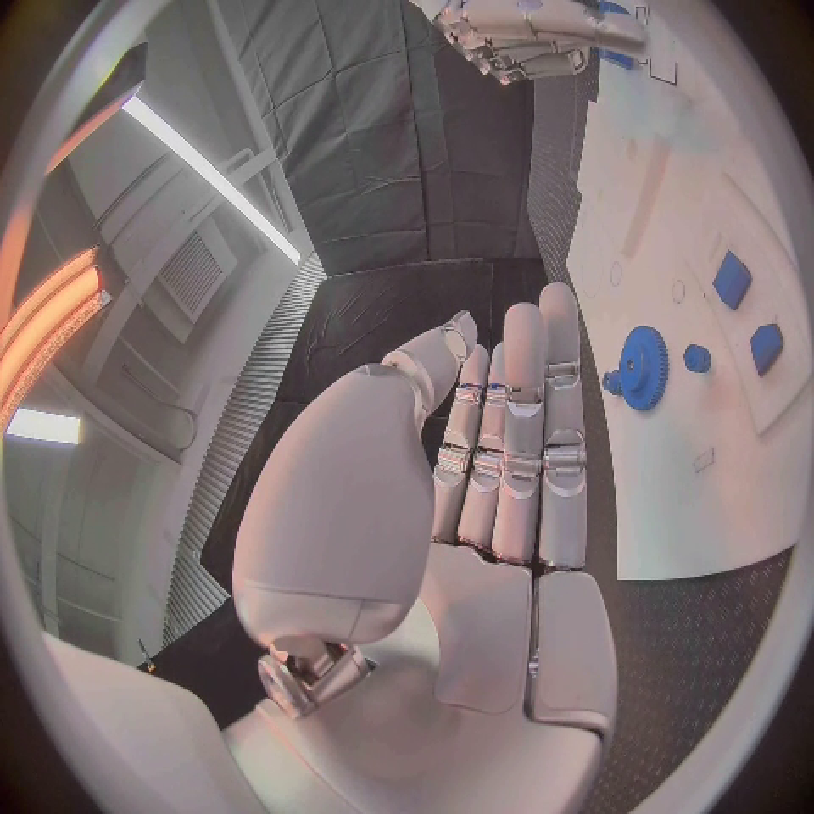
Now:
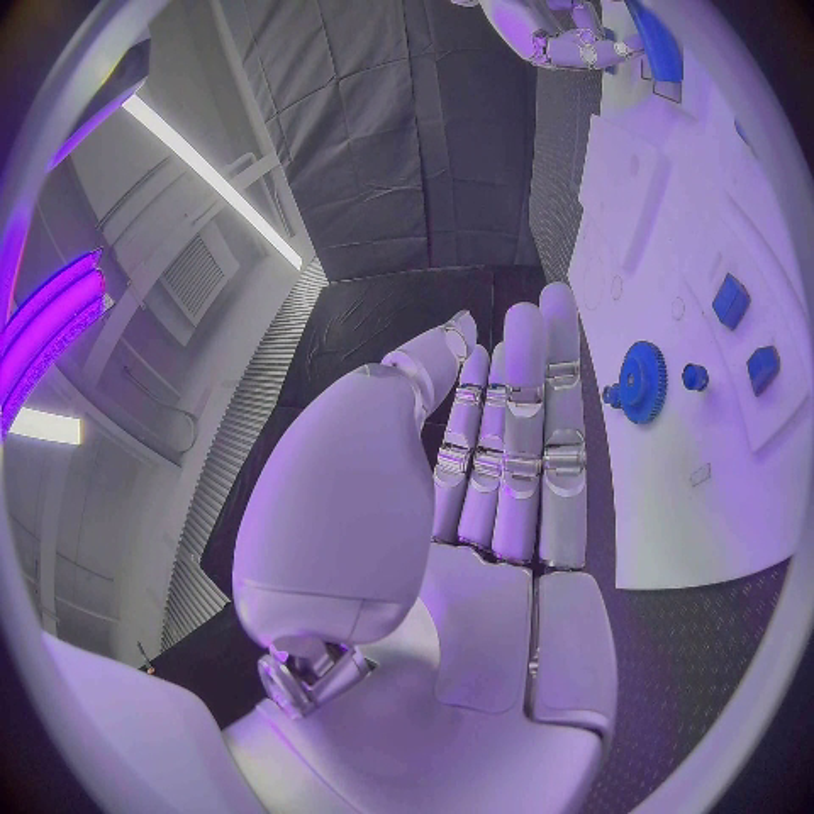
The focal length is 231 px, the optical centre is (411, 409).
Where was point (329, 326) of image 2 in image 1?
[328, 320]
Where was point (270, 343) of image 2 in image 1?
[269, 338]
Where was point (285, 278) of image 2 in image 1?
[284, 273]
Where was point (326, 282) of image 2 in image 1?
[324, 277]
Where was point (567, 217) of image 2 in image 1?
[565, 206]
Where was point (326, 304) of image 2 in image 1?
[324, 298]
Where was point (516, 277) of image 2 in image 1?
[515, 269]
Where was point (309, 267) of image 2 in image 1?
[307, 262]
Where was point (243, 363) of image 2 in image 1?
[242, 359]
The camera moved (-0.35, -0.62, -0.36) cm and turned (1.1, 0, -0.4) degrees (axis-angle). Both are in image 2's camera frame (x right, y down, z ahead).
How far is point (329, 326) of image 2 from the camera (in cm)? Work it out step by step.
Same point in image 1: (328, 320)
Lens distortion: too large to triangulate
Estimated depth ≈ 122.2 cm
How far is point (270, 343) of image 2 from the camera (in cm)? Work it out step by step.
Same point in image 1: (269, 338)
Lens distortion: too large to triangulate
Estimated depth ≈ 134.4 cm
